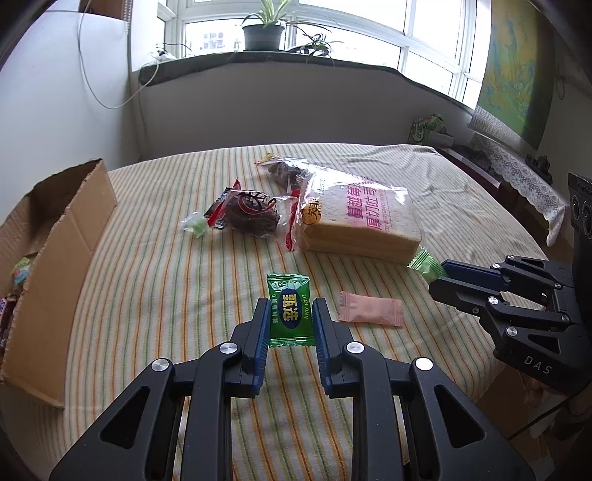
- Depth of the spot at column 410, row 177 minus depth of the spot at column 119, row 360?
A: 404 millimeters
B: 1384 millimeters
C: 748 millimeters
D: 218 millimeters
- D
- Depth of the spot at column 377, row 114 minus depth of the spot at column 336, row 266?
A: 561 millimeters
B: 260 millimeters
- A
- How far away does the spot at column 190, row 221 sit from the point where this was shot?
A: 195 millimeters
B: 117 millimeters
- A
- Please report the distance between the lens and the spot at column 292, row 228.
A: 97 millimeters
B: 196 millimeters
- B
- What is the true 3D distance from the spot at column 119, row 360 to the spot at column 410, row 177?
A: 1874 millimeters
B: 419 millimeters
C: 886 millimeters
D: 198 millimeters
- B
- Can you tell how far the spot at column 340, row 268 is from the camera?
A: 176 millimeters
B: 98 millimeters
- A
